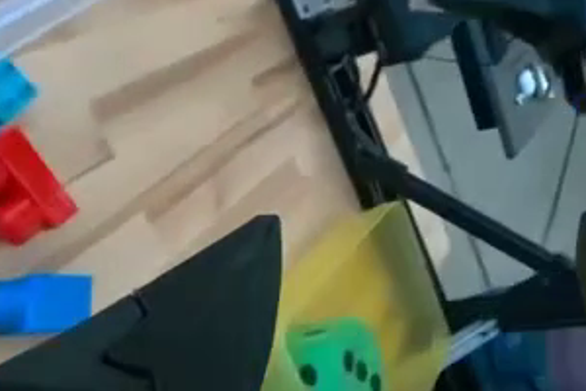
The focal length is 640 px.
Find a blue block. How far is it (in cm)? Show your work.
Location: (36, 304)
Edges: (31, 276), (31, 333)
Size in pixels = 333 - 276 = 57 px
Real size ≈ 3.1 cm
Depth = focal length · real size / size in pixels = 640 · 3.1 / 57 = 34.8 cm
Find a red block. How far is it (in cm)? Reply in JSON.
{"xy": [6, 180], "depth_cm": 35.7}
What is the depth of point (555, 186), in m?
4.570
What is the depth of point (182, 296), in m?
0.074
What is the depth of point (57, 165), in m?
0.414
